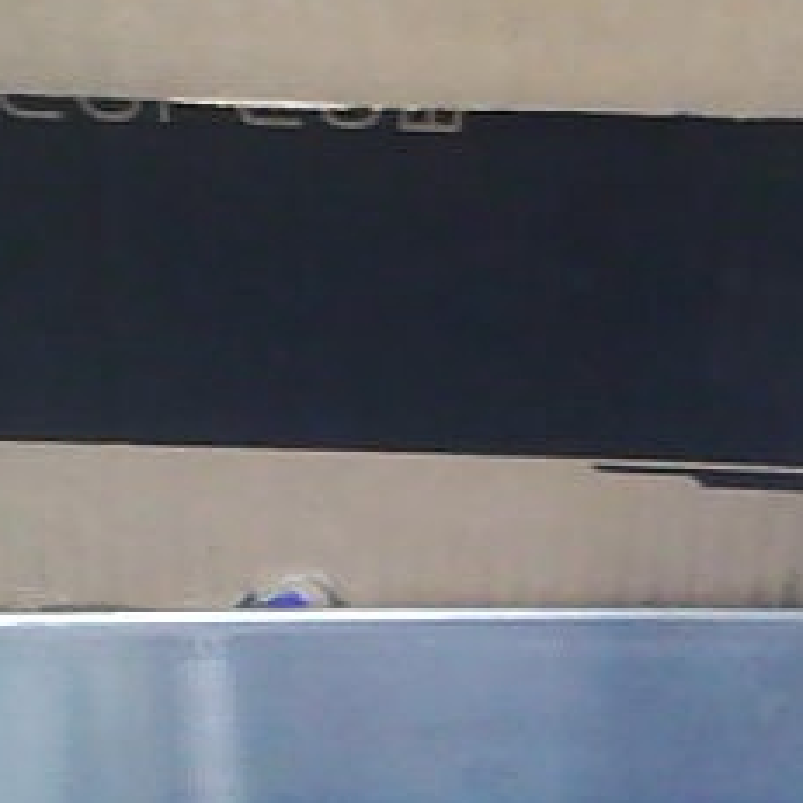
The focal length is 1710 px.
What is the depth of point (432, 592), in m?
0.314
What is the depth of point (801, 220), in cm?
27.2
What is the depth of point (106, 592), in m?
0.313
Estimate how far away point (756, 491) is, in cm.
30.0
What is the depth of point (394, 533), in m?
0.306
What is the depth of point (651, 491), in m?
0.301
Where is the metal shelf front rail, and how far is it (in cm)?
(64, 763), 33.0 cm
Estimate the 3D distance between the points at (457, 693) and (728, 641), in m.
0.052
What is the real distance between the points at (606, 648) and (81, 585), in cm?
9.7
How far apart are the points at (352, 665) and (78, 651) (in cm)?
5.1
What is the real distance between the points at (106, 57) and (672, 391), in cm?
11.1
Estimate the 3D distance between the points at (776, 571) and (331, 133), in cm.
11.8
